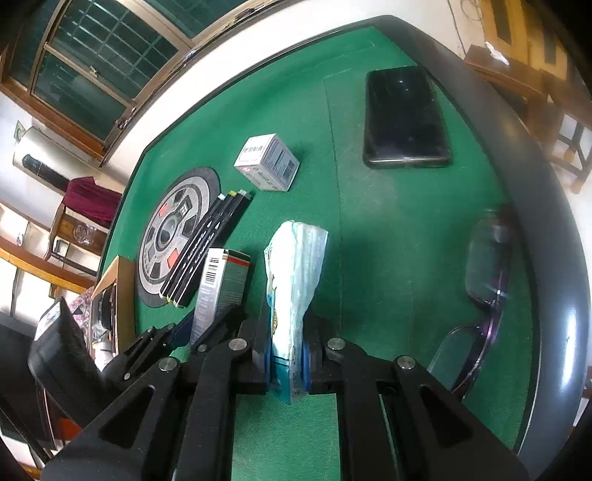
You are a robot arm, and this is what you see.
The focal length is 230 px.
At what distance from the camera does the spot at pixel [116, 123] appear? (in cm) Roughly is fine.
approx. 119 cm
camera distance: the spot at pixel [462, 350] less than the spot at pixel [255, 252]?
yes
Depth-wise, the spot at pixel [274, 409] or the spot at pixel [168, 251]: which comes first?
the spot at pixel [274, 409]
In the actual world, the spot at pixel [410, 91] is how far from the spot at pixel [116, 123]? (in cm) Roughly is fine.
approx. 187 cm
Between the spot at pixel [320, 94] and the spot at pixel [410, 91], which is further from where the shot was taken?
the spot at pixel [320, 94]
